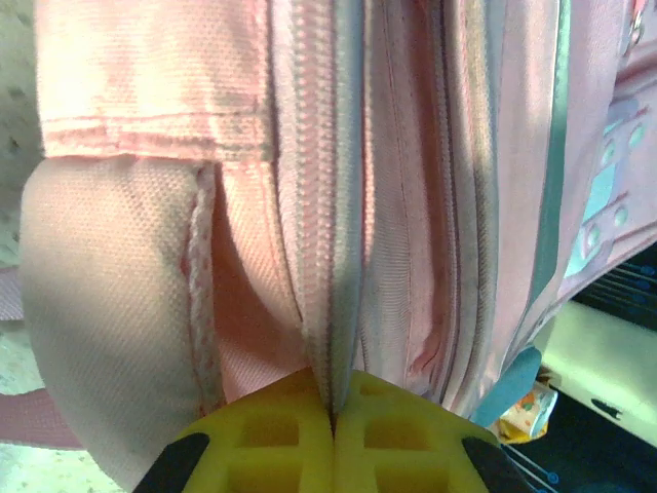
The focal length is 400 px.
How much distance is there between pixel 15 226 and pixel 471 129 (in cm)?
14.2

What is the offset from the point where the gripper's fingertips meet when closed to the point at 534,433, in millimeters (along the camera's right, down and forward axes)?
(295, 236, 476)

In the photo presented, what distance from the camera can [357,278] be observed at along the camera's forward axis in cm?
7.4

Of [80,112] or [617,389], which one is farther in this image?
[617,389]

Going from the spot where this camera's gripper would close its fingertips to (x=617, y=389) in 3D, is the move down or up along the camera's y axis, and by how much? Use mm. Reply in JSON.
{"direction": "down", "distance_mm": 167}

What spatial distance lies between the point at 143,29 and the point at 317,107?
3.3 centimetres

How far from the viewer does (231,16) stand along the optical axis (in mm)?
63

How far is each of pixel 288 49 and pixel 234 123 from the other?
0.015m

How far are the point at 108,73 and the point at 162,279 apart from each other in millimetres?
38

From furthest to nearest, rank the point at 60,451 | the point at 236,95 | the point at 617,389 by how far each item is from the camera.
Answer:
1. the point at 617,389
2. the point at 60,451
3. the point at 236,95

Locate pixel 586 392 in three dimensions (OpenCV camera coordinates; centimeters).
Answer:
(39.0, 22.2, 59.6)

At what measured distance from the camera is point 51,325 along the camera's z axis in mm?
76

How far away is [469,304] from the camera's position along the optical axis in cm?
12.5

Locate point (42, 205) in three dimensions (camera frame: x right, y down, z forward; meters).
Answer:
(-0.052, -0.007, 0.072)

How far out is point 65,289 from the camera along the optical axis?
0.239 ft

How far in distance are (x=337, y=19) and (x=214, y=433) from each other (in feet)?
0.224

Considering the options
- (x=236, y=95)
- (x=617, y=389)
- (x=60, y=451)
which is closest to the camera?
(x=236, y=95)

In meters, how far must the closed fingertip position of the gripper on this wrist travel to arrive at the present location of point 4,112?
0.124

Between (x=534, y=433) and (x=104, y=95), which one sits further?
(x=534, y=433)

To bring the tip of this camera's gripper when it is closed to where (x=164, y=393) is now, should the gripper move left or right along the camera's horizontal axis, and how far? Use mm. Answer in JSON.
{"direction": "left", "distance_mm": 33}

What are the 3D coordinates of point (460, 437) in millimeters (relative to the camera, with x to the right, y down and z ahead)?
(21, 30, 62)

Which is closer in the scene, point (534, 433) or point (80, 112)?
point (80, 112)

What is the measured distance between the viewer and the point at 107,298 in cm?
7.1

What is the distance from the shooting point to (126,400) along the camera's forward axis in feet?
0.255

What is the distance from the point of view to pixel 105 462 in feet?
0.282

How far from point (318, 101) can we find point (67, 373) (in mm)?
71

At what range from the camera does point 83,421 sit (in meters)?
0.082
